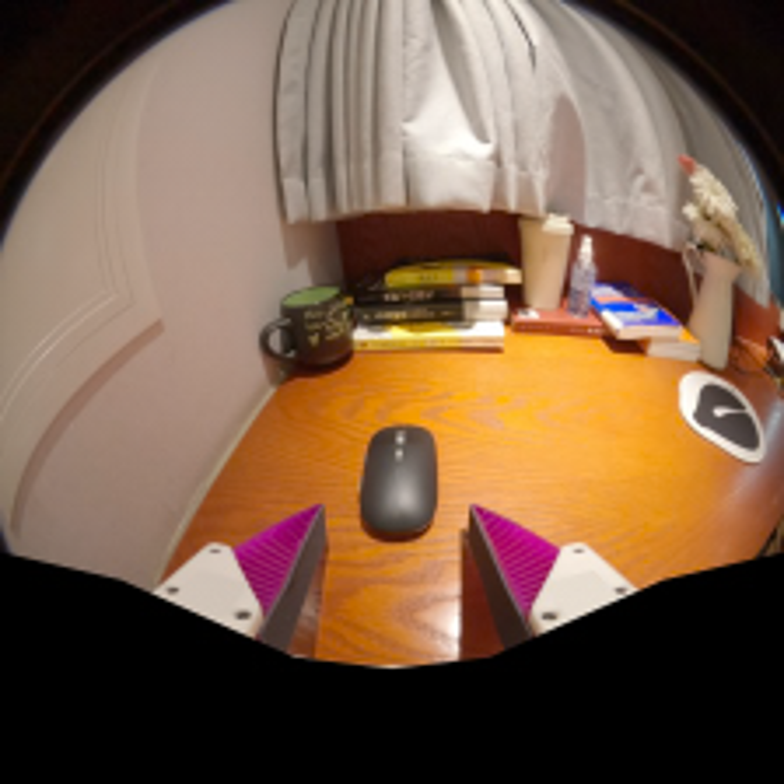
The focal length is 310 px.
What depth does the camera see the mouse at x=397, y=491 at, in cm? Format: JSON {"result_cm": 20.8}
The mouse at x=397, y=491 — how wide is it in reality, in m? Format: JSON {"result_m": 0.055}
